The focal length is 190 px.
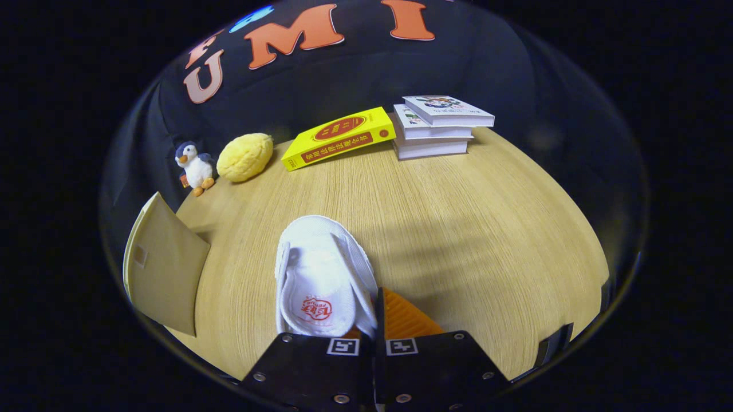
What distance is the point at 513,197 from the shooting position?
24.9 cm

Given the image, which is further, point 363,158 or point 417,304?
point 363,158

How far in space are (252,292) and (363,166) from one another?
32.2cm

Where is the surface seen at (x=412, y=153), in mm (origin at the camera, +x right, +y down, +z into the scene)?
(78, -137, 348)

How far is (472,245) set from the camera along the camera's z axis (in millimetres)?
210

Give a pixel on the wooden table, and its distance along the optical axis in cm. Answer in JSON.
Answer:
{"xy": [458, 229], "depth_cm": 23.0}

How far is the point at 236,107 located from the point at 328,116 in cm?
40.2

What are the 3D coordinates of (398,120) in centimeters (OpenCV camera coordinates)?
(6.3, -25.7, 39.9)

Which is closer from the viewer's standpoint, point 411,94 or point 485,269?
point 485,269

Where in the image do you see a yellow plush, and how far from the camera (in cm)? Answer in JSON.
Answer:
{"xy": [245, 157], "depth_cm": 36.3}

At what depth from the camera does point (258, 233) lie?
0.921 ft

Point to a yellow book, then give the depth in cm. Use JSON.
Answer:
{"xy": [337, 138], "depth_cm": 35.7}

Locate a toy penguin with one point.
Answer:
(195,166)

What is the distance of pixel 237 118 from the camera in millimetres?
507

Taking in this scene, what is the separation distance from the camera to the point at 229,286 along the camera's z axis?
21.0 cm

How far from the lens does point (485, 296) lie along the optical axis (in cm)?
15.9

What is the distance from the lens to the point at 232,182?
0.43m

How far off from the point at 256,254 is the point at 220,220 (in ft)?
0.62

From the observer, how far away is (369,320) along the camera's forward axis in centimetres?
10.0

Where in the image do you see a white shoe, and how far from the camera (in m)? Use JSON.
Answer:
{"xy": [323, 275], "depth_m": 0.135}

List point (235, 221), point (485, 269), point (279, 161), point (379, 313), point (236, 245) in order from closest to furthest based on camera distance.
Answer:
1. point (379, 313)
2. point (485, 269)
3. point (236, 245)
4. point (235, 221)
5. point (279, 161)

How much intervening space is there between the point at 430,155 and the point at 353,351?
37.8 centimetres

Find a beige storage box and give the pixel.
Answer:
[163,269]
